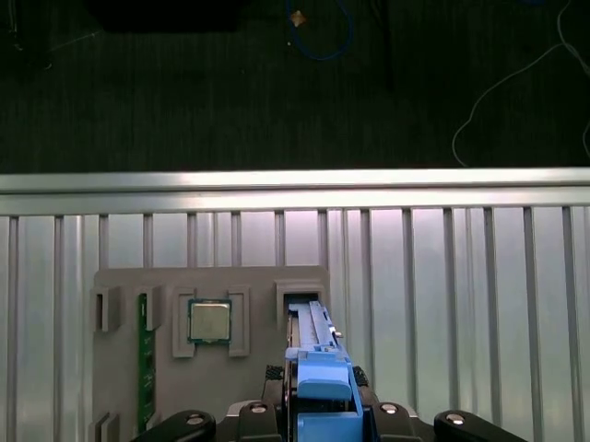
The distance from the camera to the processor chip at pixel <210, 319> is 0.308 meters.
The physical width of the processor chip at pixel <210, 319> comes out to 0.037 meters.
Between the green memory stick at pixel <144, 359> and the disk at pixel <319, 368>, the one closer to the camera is the disk.
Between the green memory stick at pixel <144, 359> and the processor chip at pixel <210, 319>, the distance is 0.061 meters.
